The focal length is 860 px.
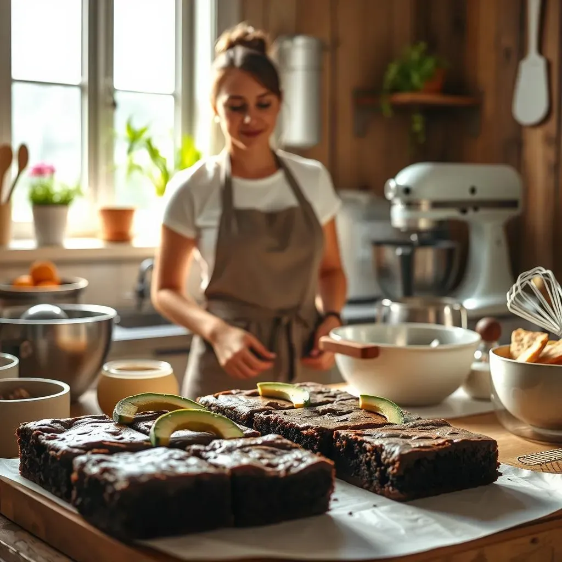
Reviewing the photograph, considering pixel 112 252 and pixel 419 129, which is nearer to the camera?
pixel 112 252

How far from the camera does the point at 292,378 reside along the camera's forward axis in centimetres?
186

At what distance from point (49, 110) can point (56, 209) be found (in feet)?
1.34

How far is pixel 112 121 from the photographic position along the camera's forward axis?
120 inches

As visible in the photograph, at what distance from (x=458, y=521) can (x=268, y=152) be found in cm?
122

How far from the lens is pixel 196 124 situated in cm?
321

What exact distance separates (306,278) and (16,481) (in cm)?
105

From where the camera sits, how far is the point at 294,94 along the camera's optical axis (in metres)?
3.16

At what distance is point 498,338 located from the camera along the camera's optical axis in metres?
1.46

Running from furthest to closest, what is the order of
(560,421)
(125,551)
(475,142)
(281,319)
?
1. (475,142)
2. (281,319)
3. (560,421)
4. (125,551)

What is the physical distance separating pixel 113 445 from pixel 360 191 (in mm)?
2578

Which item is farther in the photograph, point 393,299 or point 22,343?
point 393,299

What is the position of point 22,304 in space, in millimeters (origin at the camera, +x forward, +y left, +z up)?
(2180, 659, -59)

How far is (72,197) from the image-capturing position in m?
2.82

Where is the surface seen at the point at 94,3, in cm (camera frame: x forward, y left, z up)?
(294, 64, 95)

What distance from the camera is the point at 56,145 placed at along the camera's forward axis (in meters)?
2.98

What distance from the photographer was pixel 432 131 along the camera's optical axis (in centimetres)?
360

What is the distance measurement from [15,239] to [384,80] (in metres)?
1.55

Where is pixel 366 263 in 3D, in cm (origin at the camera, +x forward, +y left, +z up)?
(312, -31, 6)

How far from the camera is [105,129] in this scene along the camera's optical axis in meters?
3.04

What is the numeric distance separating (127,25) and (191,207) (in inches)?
56.4

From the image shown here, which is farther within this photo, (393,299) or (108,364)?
(393,299)

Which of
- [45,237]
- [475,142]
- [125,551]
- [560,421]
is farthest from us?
[475,142]
